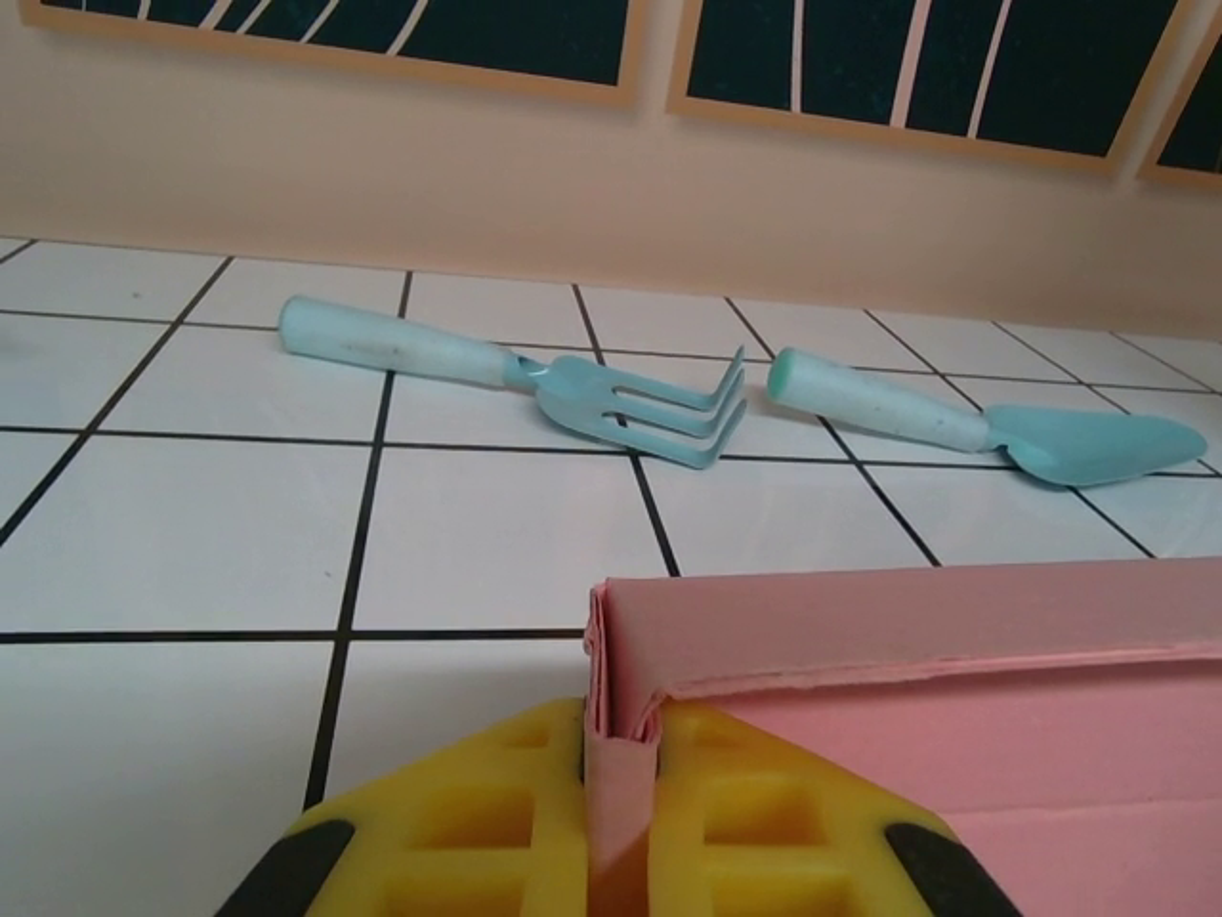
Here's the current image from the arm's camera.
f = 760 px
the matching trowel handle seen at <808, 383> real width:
0.9 inches
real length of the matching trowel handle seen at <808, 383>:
4.2 inches
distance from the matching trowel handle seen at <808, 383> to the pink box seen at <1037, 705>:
9.0 inches
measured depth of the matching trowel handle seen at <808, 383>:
12.9 inches
